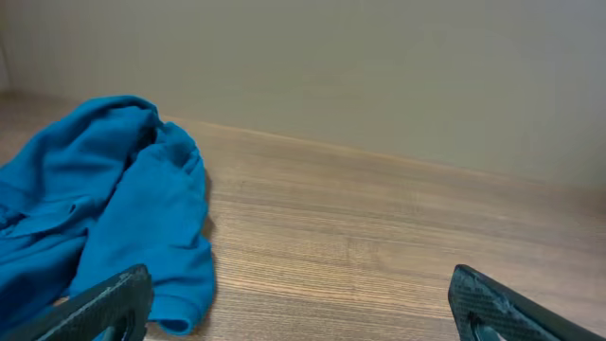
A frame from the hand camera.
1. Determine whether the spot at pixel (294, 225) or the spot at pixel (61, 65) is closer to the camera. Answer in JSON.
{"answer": "spot at pixel (294, 225)"}
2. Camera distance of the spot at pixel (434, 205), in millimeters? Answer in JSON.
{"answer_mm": 499}
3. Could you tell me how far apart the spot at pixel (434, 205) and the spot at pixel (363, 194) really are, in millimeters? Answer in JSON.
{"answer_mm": 121}
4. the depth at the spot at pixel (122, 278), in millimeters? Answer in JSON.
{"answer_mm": 81}
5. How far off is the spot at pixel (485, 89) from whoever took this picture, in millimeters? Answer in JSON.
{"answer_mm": 573}
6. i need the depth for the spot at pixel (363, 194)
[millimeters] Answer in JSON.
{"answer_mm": 487}
